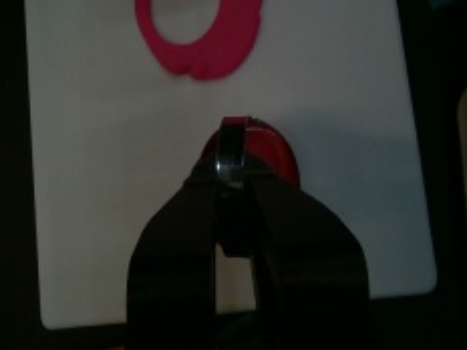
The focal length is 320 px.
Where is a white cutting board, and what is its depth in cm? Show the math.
Position in the image: (115, 135)
Opposite edges: (30, 102), (408, 82)
Size in pixels = sqrt((408 - 30)**2 + (102 - 82)**2) = 379 px
Real size ~ 27.3 cm
Distance = focal length * real size / size in pixels = 320 * 27.3 / 379 = 23.1 cm
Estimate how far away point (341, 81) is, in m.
0.208
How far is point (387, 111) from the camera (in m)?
0.202
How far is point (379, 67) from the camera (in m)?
0.205
